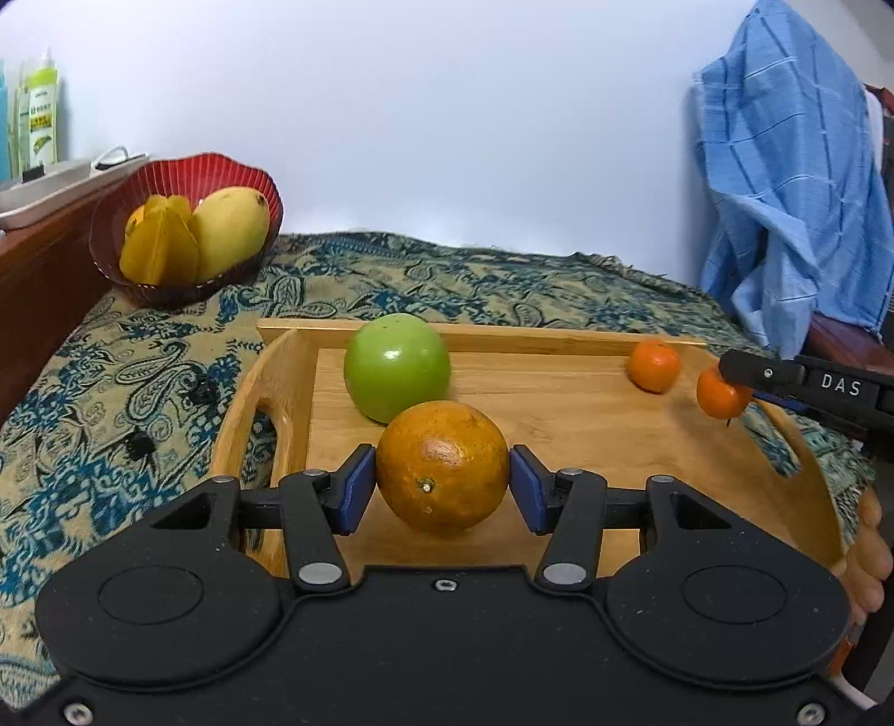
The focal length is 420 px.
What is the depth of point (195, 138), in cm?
47.9
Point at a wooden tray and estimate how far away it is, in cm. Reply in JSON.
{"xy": [557, 391], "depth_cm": 27.9}
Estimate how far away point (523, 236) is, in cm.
65.8
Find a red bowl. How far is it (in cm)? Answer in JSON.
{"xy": [194, 177], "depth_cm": 41.0}
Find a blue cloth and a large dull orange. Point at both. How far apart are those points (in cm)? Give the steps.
Blue cloth: pixel (771, 248), depth ≈ 52.4 cm
Large dull orange: pixel (442, 457), depth ≈ 12.6 cm
Difference in the image plane ≈ 58.5 cm
Depth difference = 52.4 − 12.6 = 39.8 cm
Distance = √(difference in the image plane² + depth difference²) = √(58.5² + 39.8²) = 70.8 cm
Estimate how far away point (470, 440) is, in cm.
13.0
